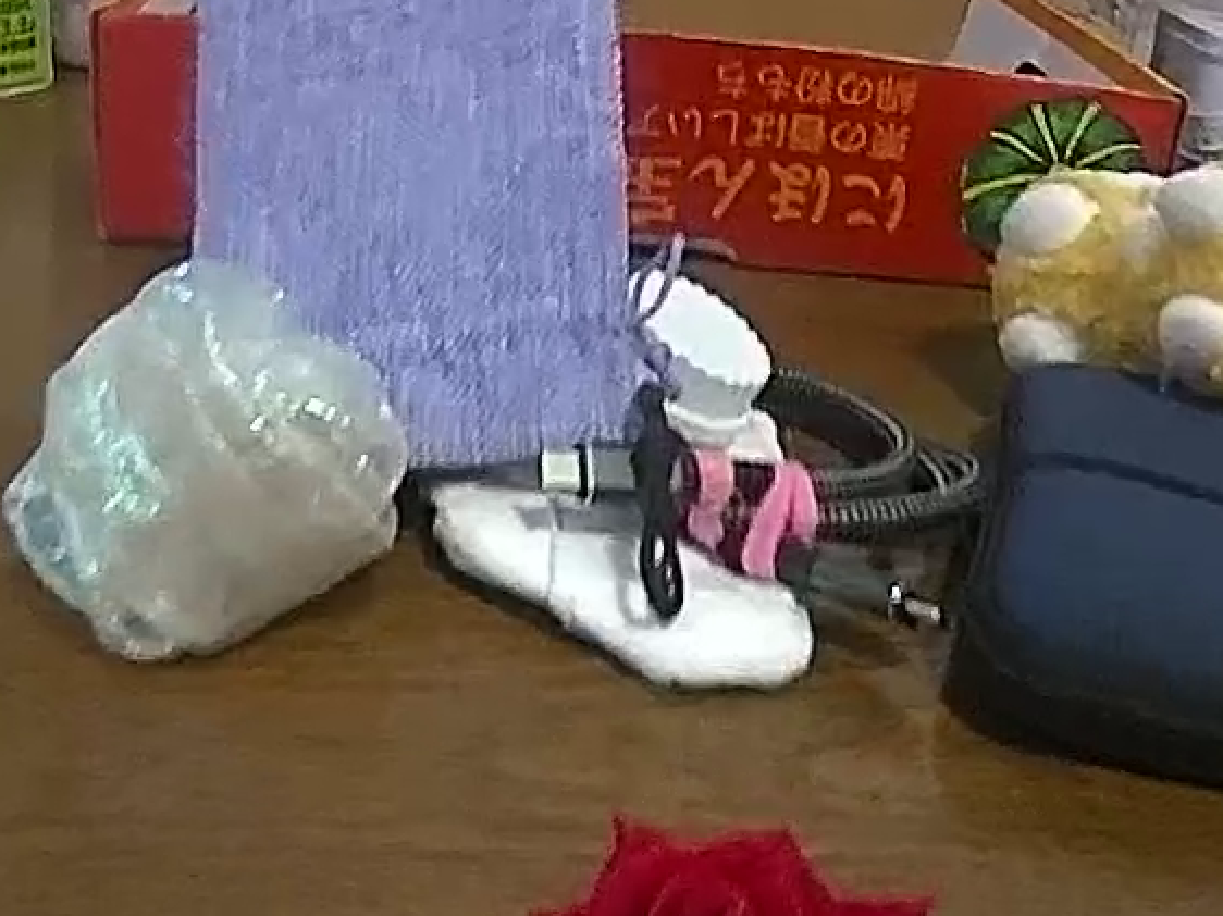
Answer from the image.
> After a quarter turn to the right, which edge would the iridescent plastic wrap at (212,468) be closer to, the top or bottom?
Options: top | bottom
top
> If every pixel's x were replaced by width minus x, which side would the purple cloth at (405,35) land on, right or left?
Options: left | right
right
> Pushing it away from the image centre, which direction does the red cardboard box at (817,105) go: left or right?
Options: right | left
right
